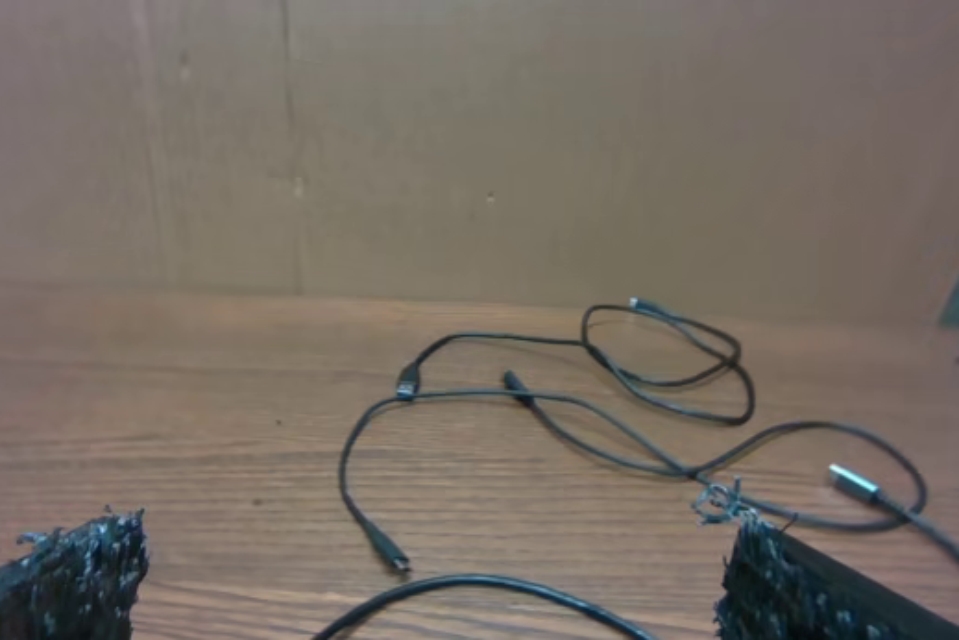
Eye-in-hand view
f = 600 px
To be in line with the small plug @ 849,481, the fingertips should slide 26cm right.
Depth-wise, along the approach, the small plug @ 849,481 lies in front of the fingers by 23cm.
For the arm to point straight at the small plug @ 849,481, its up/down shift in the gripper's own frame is 17cm down.
